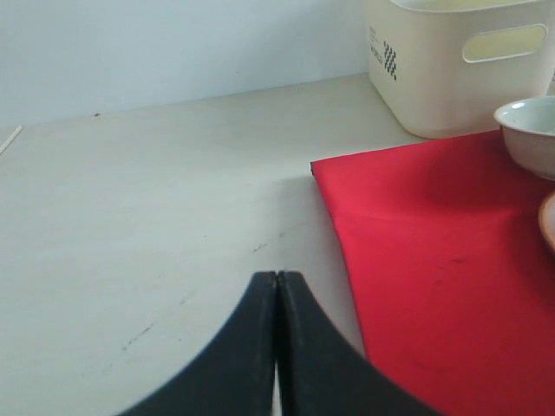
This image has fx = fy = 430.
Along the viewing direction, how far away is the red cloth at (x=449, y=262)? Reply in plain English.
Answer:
About 0.322 metres from the camera.
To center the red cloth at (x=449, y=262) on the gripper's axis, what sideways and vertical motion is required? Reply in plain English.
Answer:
Move the gripper 0.128 metres to the right and 0.093 metres down.
